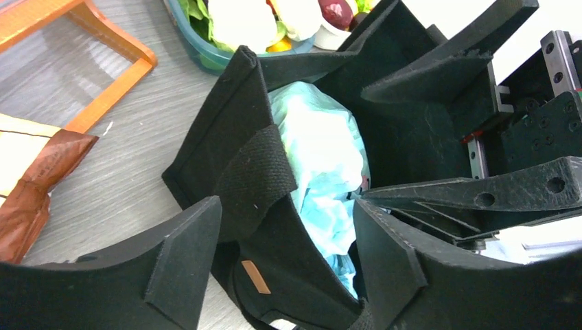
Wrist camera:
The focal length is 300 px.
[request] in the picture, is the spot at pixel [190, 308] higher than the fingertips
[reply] no
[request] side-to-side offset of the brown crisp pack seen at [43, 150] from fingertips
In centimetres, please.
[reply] 23.9 centimetres to the left
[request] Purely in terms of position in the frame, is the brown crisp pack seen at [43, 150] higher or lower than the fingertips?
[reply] higher
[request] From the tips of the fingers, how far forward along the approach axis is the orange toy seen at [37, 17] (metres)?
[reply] 0.185 metres
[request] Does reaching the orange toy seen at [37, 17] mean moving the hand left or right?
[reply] left
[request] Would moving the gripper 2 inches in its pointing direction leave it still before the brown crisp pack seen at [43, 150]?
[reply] yes
